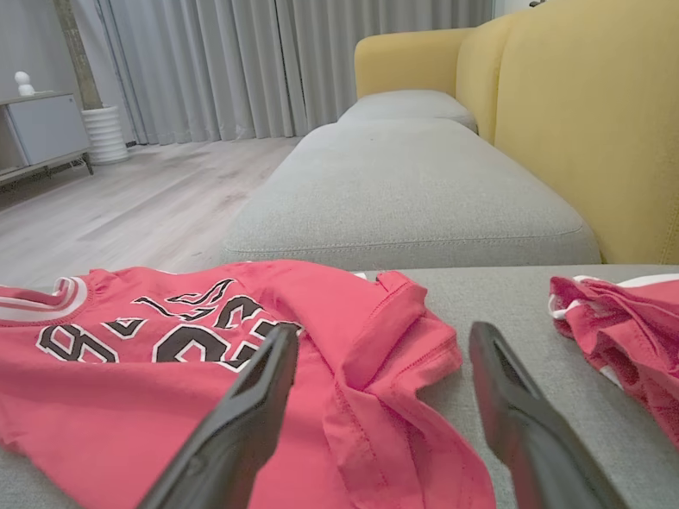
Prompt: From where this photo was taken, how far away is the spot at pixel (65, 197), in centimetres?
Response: 241.6 cm

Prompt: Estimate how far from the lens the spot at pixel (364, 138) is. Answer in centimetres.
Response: 107.1 cm

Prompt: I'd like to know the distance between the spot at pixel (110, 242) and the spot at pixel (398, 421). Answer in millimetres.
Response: 1742 mm

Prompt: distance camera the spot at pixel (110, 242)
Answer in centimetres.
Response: 168.5 cm

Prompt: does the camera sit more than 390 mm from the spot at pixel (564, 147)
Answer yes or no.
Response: yes

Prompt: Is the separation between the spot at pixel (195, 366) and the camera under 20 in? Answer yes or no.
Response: yes

